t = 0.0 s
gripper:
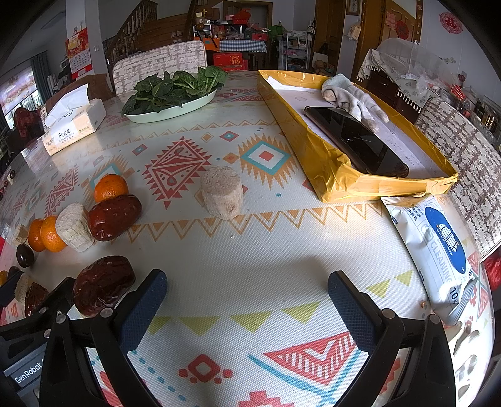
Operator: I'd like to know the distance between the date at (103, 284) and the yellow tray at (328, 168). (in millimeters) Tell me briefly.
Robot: About 170 mm.
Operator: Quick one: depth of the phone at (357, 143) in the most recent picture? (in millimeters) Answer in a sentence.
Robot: The camera is 190 mm from the phone at (357, 143) in the most recent picture.
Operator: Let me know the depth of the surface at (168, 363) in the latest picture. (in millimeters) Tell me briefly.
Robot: 82 mm, roughly.
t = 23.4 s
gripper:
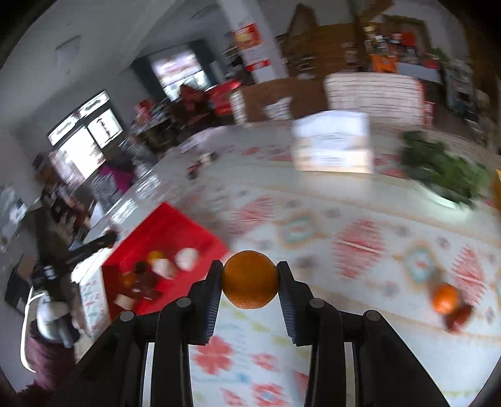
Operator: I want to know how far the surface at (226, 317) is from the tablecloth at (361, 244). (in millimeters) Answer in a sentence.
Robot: The distance is about 199 mm.
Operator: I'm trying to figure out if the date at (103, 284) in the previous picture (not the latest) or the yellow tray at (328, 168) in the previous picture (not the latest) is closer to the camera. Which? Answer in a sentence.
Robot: It looks like the date is nearer.
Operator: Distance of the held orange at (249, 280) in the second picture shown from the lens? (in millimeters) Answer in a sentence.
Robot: The depth is 104 mm.
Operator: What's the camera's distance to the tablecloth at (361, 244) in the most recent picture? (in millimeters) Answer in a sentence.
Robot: Its depth is about 221 mm.
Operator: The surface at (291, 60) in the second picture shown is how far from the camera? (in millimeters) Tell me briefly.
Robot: Roughly 2398 mm.
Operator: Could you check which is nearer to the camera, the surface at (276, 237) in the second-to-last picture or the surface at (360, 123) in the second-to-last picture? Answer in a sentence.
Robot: That would be the surface at (276, 237) in the second-to-last picture.
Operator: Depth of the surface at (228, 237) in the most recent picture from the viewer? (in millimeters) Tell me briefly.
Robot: Maybe 320 mm.
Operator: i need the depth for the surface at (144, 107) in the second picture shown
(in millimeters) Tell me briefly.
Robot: 3356 mm, roughly.
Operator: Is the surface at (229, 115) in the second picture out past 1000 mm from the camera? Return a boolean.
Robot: True
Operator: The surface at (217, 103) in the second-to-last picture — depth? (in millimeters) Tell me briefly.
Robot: 282 mm.
